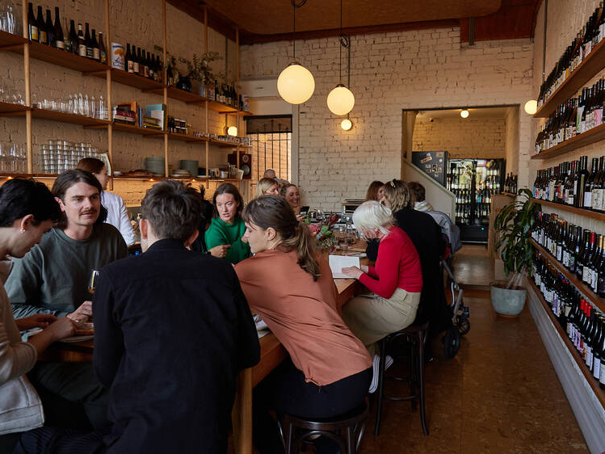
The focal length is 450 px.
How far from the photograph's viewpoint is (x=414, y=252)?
2966 millimetres

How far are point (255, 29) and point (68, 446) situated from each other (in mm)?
7007

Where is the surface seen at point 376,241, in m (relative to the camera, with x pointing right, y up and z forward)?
(0.60, -0.12, 3.67)

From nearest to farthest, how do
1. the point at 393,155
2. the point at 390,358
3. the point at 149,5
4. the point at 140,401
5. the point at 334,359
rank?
1. the point at 140,401
2. the point at 334,359
3. the point at 390,358
4. the point at 149,5
5. the point at 393,155

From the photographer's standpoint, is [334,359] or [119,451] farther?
[334,359]

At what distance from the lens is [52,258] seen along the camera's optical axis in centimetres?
219

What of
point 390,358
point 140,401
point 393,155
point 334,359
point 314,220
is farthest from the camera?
point 393,155

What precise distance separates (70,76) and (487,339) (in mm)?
5253

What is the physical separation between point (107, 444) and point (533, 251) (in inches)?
196

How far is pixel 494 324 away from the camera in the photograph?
4.97m

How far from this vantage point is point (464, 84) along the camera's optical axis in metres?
7.39

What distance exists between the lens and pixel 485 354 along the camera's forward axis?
13.5 feet

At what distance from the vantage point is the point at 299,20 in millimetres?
6972

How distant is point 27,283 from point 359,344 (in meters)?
1.56

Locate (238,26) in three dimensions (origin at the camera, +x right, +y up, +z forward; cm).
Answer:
(-110, 345, 779)

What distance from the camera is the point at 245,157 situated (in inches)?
319

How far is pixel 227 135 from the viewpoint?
7.82 metres

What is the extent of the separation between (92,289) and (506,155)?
1083 centimetres

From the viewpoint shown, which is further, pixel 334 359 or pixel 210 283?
pixel 334 359

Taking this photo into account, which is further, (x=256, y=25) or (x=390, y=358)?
(x=256, y=25)

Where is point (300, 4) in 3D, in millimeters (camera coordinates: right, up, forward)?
(-21, 2835, 5777)

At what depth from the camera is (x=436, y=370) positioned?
149 inches

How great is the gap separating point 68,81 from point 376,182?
3815 millimetres
